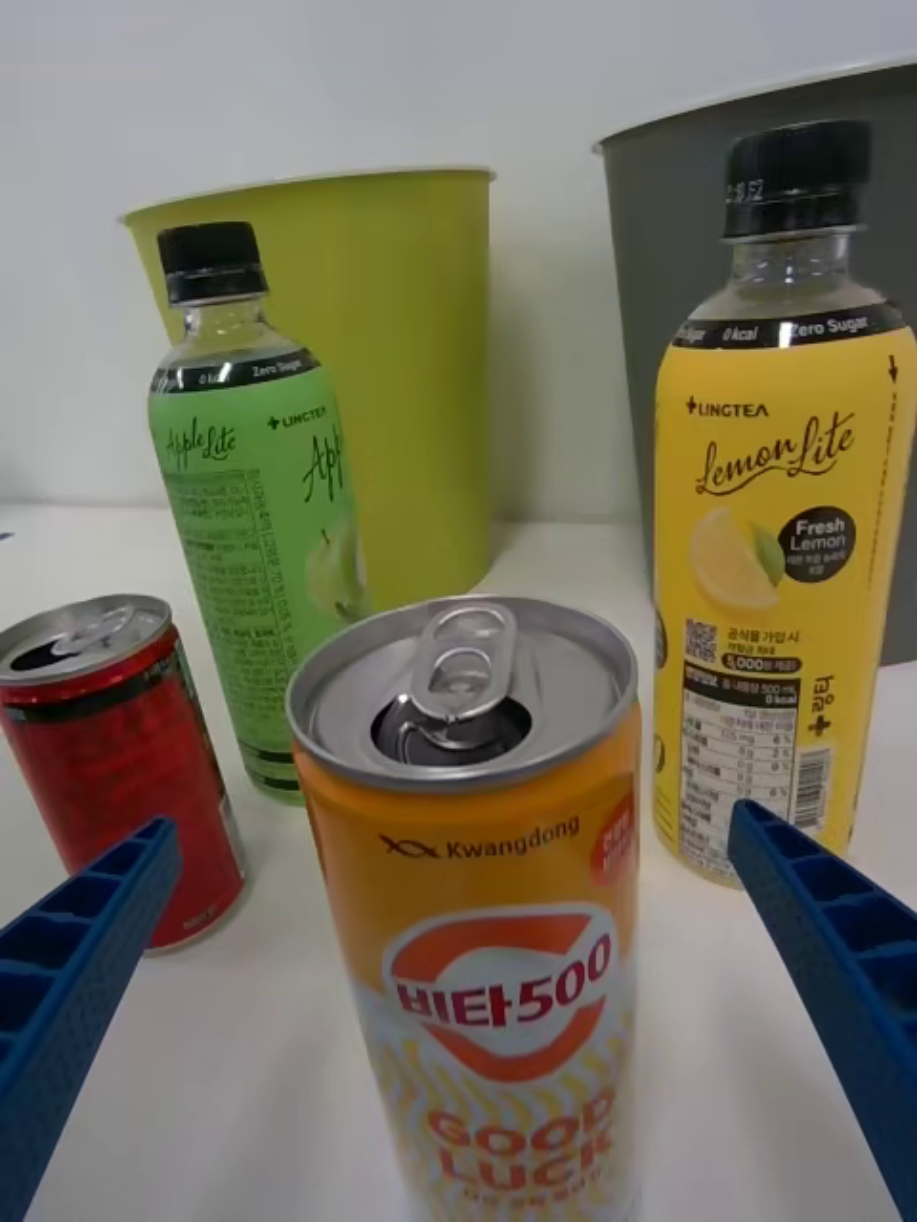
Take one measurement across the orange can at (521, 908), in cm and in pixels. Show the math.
Real span ≈ 4.7 cm
Opposite edges: (331, 908), (637, 908)
Apparent span = 637 − 331 = 306 px
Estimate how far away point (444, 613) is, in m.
0.13
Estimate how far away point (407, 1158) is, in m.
0.14
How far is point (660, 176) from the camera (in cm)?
28.3
